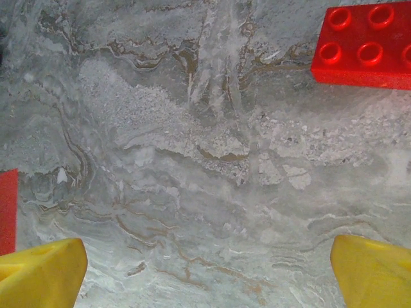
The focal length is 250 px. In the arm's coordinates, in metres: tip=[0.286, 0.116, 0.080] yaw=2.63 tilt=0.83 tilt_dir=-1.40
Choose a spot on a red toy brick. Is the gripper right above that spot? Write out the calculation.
Red toy brick: pixel (363, 44)
Going straight down, the gripper lands at: (271, 229)
Gap right in the image ≈ 0.056 m
Gap up in the image ≈ 0.083 m
Image right, in the arm's axes = (cos(yaw), sin(yaw)) = (cos(2.63), sin(2.63)) = (-0.872, 0.490)
Image up, in the arm's axes = (-sin(yaw), cos(yaw)) = (-0.490, -0.872)
Move = gap right × image right + gap up × image up = 0.056 × (-0.872, 0.490) + 0.083 × (-0.490, -0.872) = (-0.090, -0.045) m
New position = tip + move = (0.286, 0.116) + (-0.090, -0.045) = (0.196, 0.071) m
Length of the move = √((-0.090)² + (-0.045)²) = 0.101 m
Lined up (within 0.02 m)? 0.101 ≥ 0.02, so no
